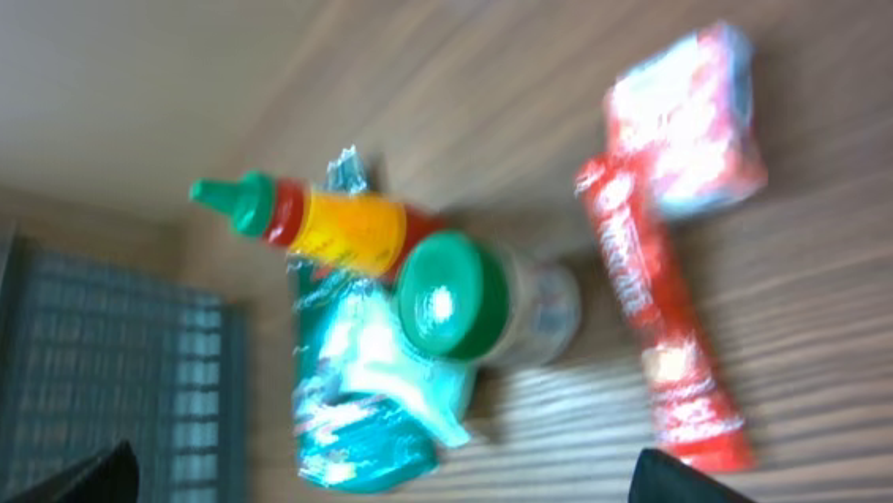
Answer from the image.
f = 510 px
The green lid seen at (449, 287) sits 10.2 inches from the camera.
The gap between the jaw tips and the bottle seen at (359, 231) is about 10.1 inches.
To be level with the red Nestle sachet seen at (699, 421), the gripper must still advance 4.0 inches.
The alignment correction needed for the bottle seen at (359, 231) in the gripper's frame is 0.7 inches to the left and 1.6 inches down.
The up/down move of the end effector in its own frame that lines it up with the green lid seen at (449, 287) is 1.5 inches down.
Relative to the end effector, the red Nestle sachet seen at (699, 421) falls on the right.
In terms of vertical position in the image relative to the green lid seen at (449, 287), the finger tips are further down.
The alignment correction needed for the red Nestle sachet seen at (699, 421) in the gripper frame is 5.3 inches to the right and 2.9 inches down.
